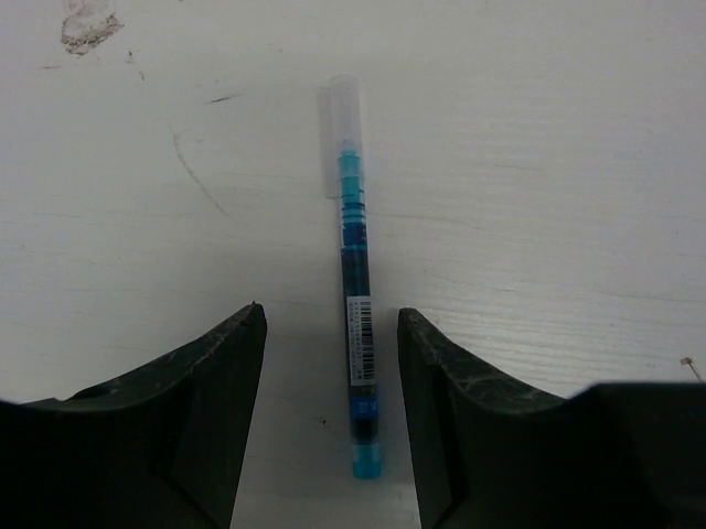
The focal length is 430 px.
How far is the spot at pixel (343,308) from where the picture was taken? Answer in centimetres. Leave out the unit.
15.5
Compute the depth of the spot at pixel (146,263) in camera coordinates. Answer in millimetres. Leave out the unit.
163
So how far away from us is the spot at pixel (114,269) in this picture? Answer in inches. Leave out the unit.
6.4
